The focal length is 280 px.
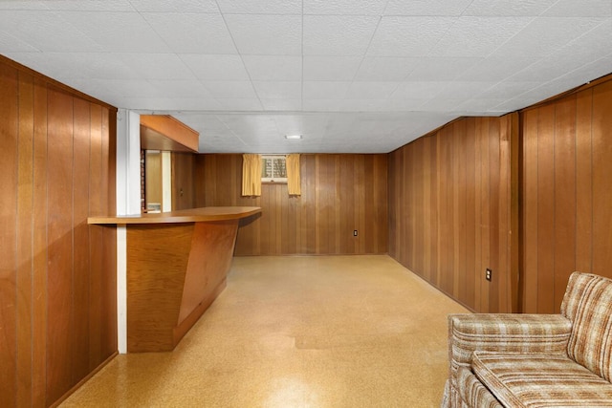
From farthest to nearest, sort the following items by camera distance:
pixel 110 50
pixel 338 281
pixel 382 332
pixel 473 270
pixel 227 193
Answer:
pixel 227 193
pixel 338 281
pixel 473 270
pixel 382 332
pixel 110 50

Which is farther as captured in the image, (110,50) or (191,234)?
(191,234)

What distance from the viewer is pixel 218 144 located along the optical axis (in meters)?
4.63

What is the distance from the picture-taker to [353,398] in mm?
1722

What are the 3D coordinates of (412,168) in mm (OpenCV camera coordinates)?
(1767, -586, 4559)

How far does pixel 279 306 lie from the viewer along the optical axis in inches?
126

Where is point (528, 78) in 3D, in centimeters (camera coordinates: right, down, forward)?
(145, -82, 180)

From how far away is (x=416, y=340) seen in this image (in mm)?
2418

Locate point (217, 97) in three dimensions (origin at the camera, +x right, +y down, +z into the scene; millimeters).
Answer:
(-701, -841, 2180)

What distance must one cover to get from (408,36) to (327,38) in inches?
15.5

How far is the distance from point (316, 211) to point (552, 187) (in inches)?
158

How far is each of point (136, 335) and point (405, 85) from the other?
288 cm

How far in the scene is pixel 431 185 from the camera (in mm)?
3934

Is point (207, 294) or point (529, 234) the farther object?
point (207, 294)

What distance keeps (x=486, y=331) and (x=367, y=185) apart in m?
4.52

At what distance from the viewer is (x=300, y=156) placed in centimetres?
569

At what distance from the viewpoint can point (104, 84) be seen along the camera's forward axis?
6.07 feet

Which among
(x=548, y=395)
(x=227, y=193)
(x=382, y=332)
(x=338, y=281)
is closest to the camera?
(x=548, y=395)

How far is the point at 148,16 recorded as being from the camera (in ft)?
3.88

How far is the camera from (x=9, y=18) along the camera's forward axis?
117 centimetres

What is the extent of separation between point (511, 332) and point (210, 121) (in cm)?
321

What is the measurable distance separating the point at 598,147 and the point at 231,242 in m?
3.46

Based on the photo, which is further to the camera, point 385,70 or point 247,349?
point 247,349
